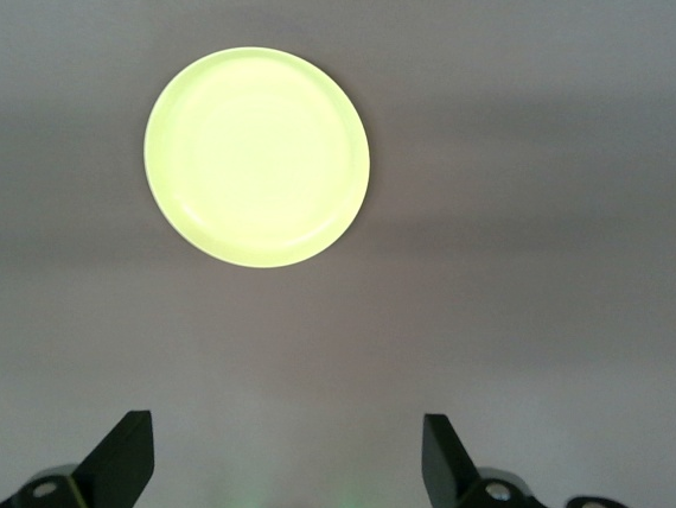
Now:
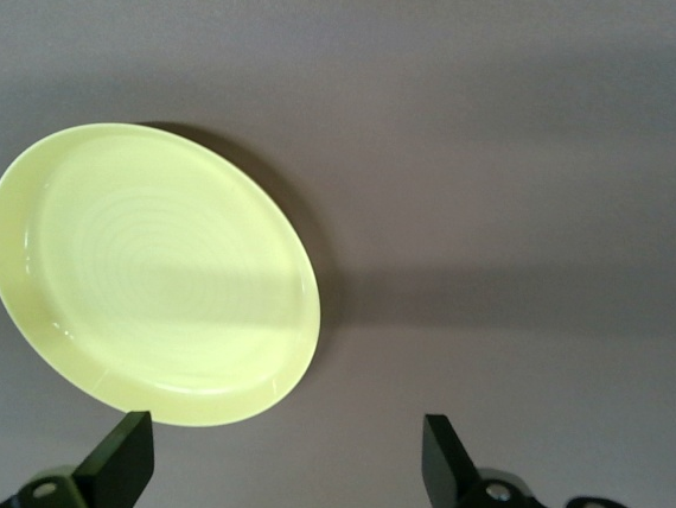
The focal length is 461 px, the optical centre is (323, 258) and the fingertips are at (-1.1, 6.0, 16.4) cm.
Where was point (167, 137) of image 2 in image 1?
[282, 56]
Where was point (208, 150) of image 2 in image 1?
[312, 64]
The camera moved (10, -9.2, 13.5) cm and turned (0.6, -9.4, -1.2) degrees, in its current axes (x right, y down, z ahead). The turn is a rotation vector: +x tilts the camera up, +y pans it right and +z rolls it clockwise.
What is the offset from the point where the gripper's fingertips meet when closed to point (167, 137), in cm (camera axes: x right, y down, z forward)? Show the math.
In image 1: (282, 56)
Lens distortion: small
Corrected for the turn = (282, 56) rotated by (-0.6, 9.4, 1.2) degrees = (362, 62)
Disparity in x = 362 - 167 = 195 px
Pixels from centre = 362 - 323 = 39 px
Depth = (focal length × move right - pixels from centre × move ahead) / disparity = (461 × 10 - 39 × 13.5) / 195 = (4610 - 526.5) / 195 = 4083.5 / 195 = 20.9 cm
Right of the camera = (x - centre x) × depth / focal length = (167 - 323) × 20.9 / 461 = -7.1 cm
Down from the camera = (y - centre y) × depth / focal length = (137 - 258) × 20.9 / 461 = -5.5 cm
From the fingertips = (right, down, depth) - fingertips = (-7.1, -5.5, 20.9) - (-1.1, 6.0, 16.4) = (-6.0, -11.5, 4.5) cm
Between the fingers? no
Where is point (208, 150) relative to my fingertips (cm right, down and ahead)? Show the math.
In image 1: (312, 64)
Lens distortion: small
Corrected for the turn = (312, 64) rotated by (-0.6, 9.4, 1.2) degrees = (392, 68)
Disparity in x = 392 - 208 = 184 px
Pixels from centre = 392 - 323 = 69 px
Depth = (focal length × move right - pixels from centre × move ahead) / disparity = (461 × 10 - 69 × 13.5) / 184 = (4610 - 931.5) / 184 = 3678.5 / 184 = 20.0 cm
Right of the camera = (x - centre x) × depth / focal length = (208 - 323) × 20.0 / 461 = -5.0 cm
Down from the camera = (y - centre y) × depth / focal length = (150 - 258) × 20.0 / 461 = -4.7 cm
From the fingertips = (right, down, depth) - fingertips = (-5.0, -4.7, 20.0) - (-1.1, 6.0, 16.4) = (-3.9, -10.7, 3.6) cm
Between the fingers? no
